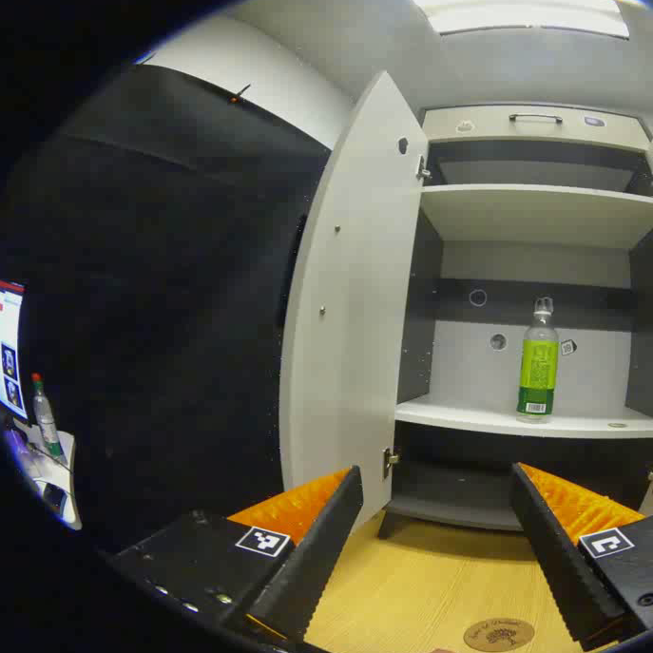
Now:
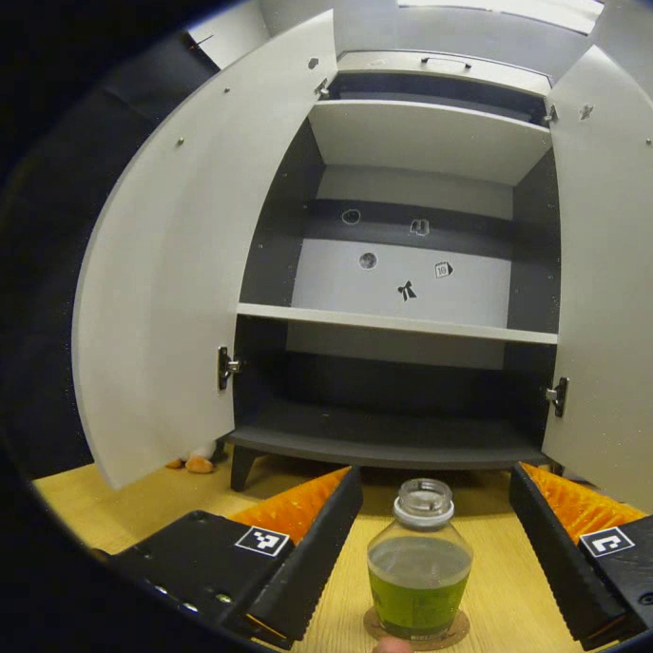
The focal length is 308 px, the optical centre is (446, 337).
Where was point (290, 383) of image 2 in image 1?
[430, 448]
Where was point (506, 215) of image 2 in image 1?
[624, 283]
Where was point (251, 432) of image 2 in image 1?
[402, 503]
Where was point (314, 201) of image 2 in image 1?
[440, 281]
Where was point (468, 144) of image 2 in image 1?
[580, 220]
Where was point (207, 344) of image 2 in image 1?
[375, 444]
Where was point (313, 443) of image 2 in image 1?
[455, 512]
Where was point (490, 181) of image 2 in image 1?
[606, 247]
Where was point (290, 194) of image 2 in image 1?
[419, 289]
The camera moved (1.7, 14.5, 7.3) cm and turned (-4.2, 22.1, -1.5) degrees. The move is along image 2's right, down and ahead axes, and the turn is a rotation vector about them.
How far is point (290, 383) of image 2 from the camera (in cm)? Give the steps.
Match in image 1: (430, 448)
Lens distortion: too large to triangulate
Estimated depth ~ 59.6 cm
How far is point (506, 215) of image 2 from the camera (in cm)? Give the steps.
Match in image 1: (624, 283)
Lens distortion: too large to triangulate
Estimated depth ~ 69.2 cm
